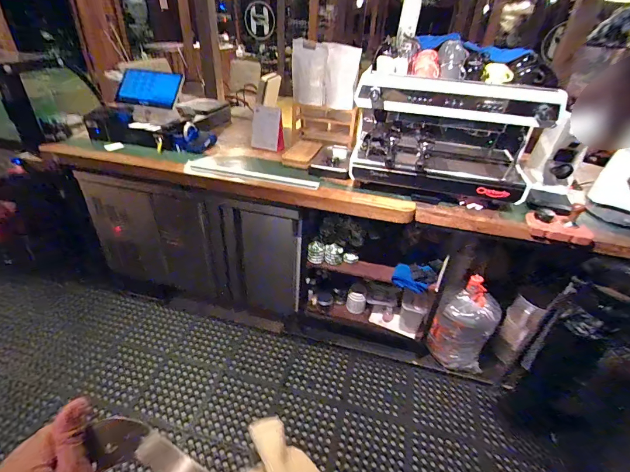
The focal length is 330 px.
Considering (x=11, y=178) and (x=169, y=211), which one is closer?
(x=169, y=211)

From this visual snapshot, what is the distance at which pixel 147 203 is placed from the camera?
1.79m

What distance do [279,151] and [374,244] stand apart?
710 millimetres

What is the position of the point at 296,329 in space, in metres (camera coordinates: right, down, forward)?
(-0.106, 0.523, 1.849)

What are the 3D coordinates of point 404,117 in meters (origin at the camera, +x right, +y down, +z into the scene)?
(0.388, -0.514, 1.434)

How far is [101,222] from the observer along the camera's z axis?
1.87m

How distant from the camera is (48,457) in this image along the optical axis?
10.30 inches

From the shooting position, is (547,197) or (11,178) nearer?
(547,197)

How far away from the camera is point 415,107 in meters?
1.40

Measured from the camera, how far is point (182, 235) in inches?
70.95

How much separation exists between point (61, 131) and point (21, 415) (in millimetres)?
1440

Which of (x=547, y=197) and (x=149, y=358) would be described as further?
(x=149, y=358)

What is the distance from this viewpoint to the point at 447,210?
4.587 ft

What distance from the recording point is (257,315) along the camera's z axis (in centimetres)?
186.7

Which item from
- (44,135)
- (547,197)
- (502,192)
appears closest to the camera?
(502,192)

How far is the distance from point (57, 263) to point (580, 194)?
302.9cm

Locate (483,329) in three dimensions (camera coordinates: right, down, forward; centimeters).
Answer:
(82.7, 46.0, 162.7)

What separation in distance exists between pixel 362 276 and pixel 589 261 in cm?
97.7

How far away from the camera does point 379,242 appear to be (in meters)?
1.72

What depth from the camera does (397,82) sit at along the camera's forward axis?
1.36 metres

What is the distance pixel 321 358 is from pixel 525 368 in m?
1.01

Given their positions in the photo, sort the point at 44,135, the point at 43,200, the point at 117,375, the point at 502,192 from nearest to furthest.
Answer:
1. the point at 502,192
2. the point at 117,375
3. the point at 44,135
4. the point at 43,200

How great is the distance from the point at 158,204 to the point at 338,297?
1.11 metres
